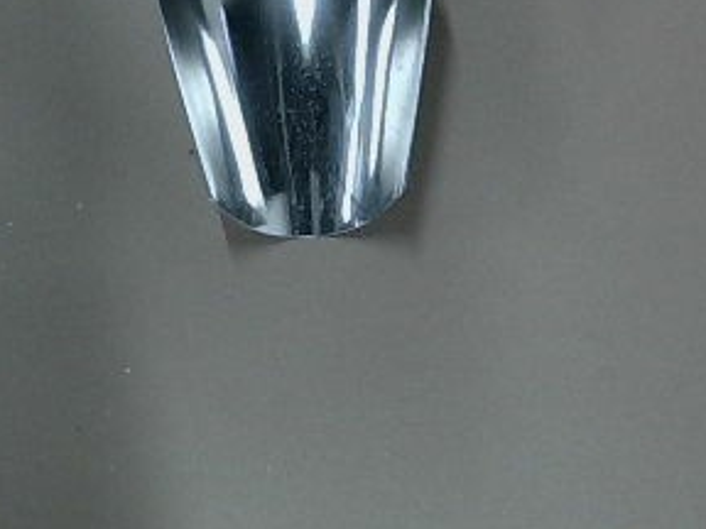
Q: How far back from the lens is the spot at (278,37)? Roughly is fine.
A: 38 cm
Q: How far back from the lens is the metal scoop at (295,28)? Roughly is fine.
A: 38 cm
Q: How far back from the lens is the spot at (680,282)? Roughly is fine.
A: 41 cm
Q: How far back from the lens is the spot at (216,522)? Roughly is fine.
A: 41 cm
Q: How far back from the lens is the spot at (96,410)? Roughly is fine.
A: 41 cm
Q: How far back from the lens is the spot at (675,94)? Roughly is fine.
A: 42 cm
